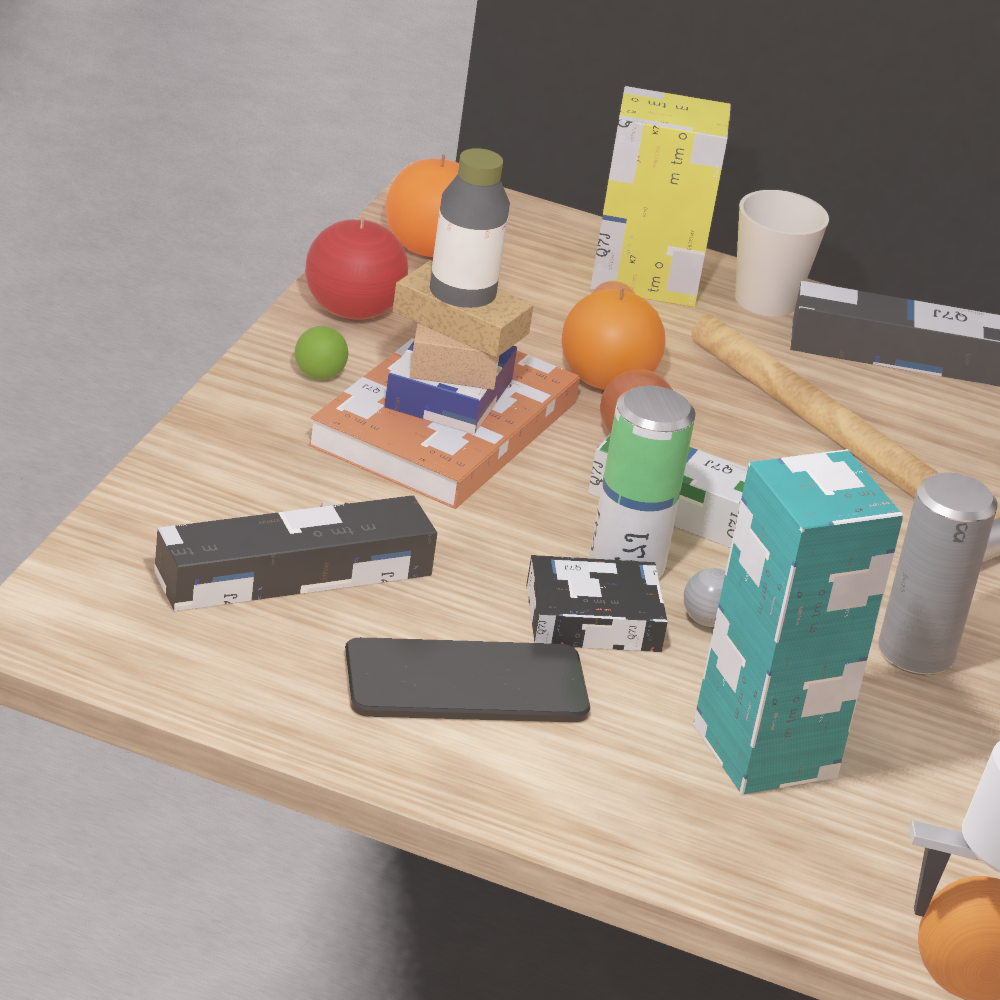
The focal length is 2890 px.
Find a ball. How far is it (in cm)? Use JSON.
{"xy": [321, 352], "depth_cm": 211.5}
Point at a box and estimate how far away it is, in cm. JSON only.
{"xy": [294, 552], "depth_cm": 189.7}
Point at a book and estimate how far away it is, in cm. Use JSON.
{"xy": [436, 446], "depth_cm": 204.4}
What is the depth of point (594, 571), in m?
1.938
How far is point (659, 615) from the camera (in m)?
1.907
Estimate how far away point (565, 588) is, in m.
1.918
